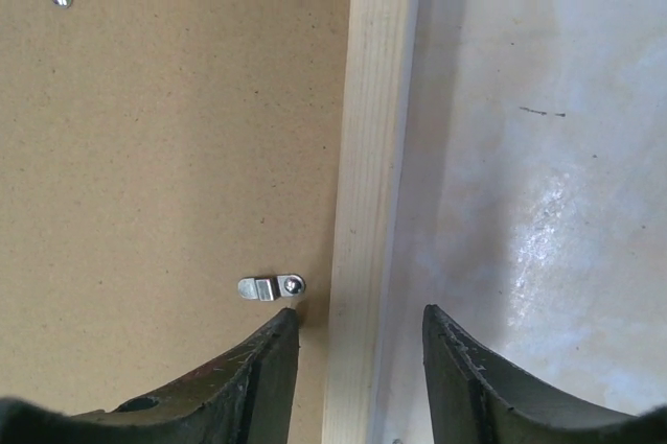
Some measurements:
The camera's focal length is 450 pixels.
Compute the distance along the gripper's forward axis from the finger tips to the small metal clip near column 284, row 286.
It's 0.011 m.
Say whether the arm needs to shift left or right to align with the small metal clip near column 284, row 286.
My answer: left.
